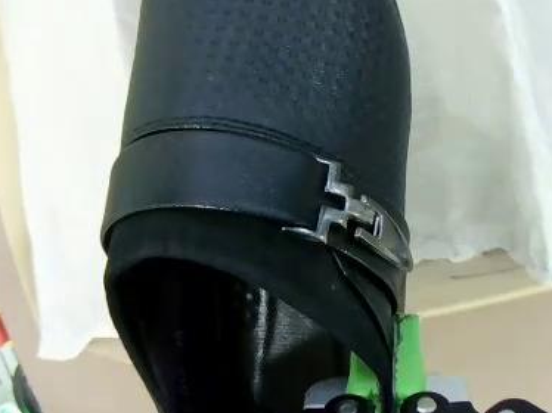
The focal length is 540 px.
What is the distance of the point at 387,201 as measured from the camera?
0.117 m

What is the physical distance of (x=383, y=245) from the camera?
0.111 meters

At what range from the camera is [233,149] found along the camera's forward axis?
4.10 inches

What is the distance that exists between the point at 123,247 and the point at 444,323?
13.29 inches

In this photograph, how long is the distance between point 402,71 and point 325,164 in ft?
0.131

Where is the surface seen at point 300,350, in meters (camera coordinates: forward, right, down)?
(0.145, 0.006, 0.040)

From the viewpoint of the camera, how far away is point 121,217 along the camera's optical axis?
0.351 feet

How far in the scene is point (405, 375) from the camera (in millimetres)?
109

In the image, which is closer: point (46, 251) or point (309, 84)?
point (309, 84)

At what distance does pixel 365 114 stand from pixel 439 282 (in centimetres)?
17.9

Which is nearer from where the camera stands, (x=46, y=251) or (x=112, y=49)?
(x=112, y=49)

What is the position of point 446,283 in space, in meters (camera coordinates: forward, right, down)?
(0.268, 0.088, 0.041)

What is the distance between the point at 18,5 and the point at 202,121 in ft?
1.289

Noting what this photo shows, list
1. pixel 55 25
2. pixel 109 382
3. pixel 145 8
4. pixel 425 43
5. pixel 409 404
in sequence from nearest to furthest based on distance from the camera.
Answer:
pixel 409 404, pixel 145 8, pixel 425 43, pixel 55 25, pixel 109 382

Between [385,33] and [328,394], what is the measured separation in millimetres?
85

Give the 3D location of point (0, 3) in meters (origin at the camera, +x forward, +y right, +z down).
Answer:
(0.440, -0.265, -0.186)

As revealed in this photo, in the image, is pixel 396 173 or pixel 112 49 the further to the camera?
pixel 112 49

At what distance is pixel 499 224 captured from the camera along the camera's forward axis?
0.244 metres

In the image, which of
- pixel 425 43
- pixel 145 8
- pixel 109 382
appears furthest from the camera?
pixel 109 382

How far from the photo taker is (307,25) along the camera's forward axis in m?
0.114

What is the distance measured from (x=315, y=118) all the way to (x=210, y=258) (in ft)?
0.118

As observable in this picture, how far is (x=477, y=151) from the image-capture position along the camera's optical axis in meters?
0.242

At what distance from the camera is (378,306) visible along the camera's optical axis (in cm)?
10.8
